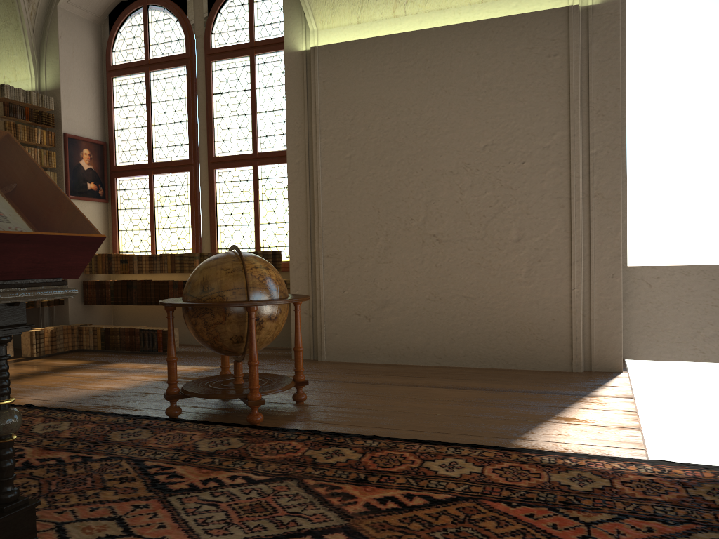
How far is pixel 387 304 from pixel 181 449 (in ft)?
12.6

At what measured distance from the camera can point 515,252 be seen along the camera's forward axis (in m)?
7.05

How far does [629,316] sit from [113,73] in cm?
863

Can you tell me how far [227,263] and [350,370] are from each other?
266 cm

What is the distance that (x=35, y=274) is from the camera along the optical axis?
2.75 meters

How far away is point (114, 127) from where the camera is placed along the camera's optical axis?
10.3 metres

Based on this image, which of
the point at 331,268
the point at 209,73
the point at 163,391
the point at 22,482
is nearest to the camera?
the point at 22,482

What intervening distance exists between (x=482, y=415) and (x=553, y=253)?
8.48 ft

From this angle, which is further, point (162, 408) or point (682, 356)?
point (682, 356)

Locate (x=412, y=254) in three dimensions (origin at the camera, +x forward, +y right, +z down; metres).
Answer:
(7.49, 0.64, -0.33)

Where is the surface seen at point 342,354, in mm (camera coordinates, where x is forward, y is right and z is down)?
(7874, -218, 913)

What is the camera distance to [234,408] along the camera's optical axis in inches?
217

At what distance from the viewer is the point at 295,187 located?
8121 mm

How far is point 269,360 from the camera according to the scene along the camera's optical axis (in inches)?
320

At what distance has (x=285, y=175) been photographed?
9.16 metres

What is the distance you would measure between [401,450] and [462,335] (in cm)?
338

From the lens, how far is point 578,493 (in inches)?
130

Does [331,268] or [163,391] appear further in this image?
[331,268]

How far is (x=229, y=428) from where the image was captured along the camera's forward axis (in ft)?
15.6

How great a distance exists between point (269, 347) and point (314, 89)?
380 cm

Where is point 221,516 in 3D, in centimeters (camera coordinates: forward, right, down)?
(310, -69, 117)

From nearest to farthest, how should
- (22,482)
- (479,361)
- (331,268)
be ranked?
(22,482) < (479,361) < (331,268)
